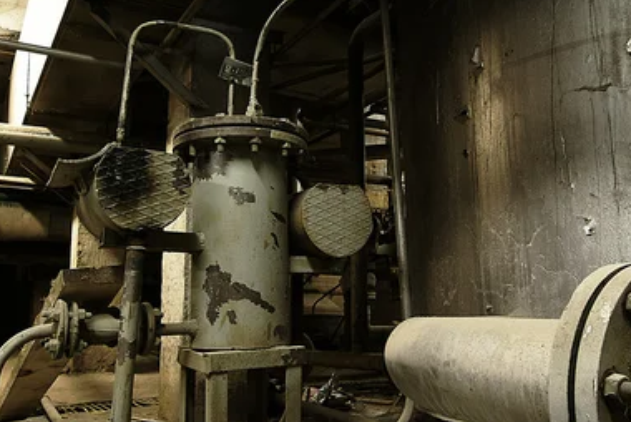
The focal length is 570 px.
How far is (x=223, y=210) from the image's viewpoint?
1.97 metres

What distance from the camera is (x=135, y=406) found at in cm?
347

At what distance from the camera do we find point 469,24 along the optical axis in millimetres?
2292

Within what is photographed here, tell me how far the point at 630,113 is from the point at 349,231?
0.99 m

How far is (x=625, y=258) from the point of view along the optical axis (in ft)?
5.67

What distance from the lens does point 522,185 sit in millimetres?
2026

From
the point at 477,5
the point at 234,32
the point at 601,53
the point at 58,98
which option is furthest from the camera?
the point at 58,98

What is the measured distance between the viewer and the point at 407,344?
1281mm

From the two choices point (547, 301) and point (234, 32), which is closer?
point (547, 301)

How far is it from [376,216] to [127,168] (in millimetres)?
2165

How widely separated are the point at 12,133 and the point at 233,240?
3154 mm

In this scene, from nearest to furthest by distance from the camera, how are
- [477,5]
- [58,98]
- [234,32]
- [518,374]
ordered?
[518,374], [477,5], [234,32], [58,98]

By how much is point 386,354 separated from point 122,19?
2.23 m

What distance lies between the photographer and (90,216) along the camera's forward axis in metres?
2.03

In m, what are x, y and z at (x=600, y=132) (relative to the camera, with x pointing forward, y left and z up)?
(1.83, -0.92, 0.26)

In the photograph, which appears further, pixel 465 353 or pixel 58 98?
pixel 58 98

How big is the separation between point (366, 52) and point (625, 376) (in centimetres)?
373

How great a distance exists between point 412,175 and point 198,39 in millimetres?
1406

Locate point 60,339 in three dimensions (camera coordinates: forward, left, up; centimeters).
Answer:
(181, 80, -40)

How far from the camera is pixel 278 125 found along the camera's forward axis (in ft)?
6.70

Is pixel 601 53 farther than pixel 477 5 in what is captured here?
No

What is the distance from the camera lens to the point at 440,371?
1.15 meters

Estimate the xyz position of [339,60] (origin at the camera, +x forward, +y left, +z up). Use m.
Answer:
(4.22, -0.18, 1.12)
